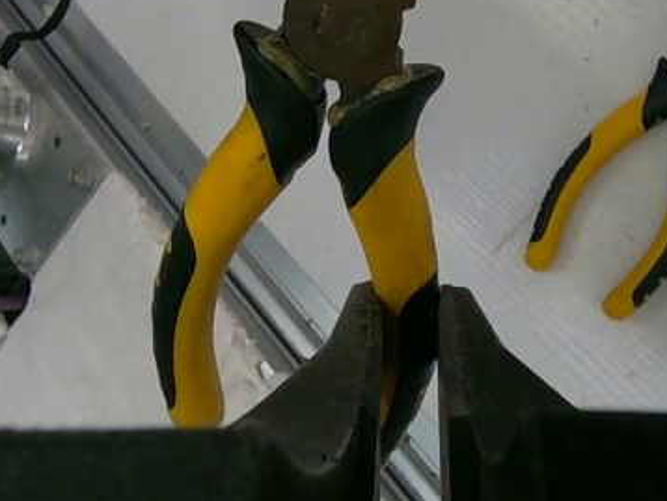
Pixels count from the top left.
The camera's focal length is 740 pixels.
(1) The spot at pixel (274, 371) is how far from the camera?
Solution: Around 358 millimetres
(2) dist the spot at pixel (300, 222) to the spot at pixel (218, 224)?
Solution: Around 226 millimetres
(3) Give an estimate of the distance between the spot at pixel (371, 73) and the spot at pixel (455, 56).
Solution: Around 218 millimetres
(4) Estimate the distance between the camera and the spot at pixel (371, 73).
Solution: Around 111 millimetres
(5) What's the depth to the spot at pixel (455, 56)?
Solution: Around 315 millimetres
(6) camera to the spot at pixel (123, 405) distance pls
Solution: Around 404 millimetres
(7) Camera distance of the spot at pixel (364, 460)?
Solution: Around 63 millimetres
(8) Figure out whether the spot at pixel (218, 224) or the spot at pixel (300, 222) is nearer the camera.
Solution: The spot at pixel (218, 224)
